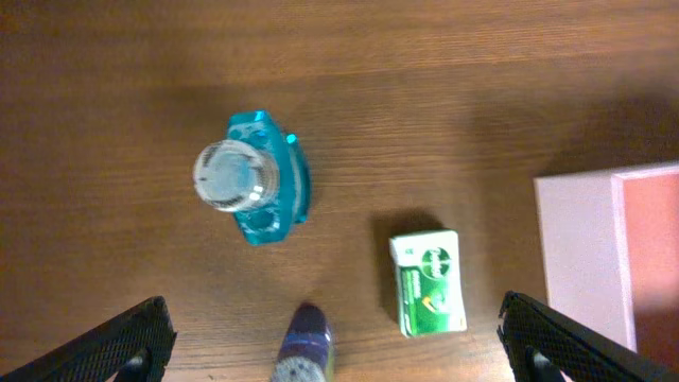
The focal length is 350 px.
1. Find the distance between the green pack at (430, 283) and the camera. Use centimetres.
29.4 cm.
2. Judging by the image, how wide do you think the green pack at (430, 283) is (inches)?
2.2 in.
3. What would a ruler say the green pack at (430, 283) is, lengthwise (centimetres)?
9.0 cm.
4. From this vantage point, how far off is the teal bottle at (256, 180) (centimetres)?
14.6 cm.
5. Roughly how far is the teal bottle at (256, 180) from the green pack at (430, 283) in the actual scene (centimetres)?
20.4 cm.
